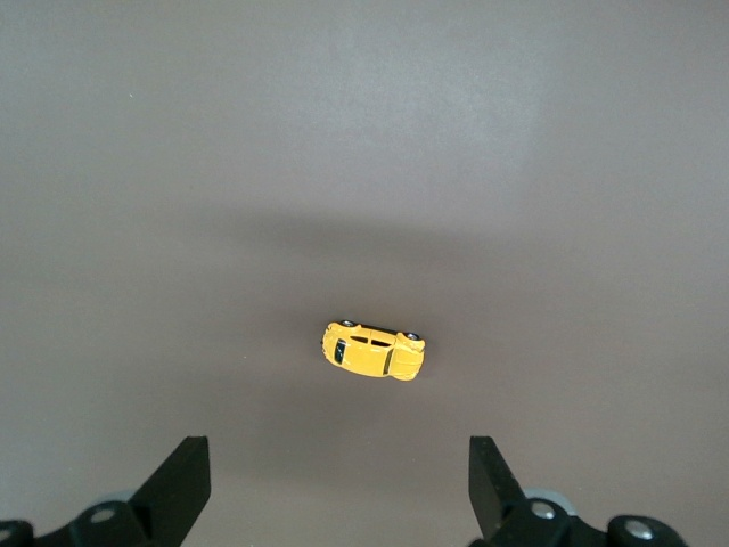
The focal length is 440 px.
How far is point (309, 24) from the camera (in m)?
0.390
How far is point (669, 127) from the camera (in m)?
0.400
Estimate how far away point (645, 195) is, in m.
0.417
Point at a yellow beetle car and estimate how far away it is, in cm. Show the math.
Position in the image: (366, 350)
Edge pixels: (321, 341), (423, 360)
Size in the image = √((423 - 321)² + (360 - 341)²) = 104 px
Actual size ≈ 10.6 cm
Distance from the camera = focal length · actual size / size in the image = 440 · 10.6 / 104 = 44.8 cm
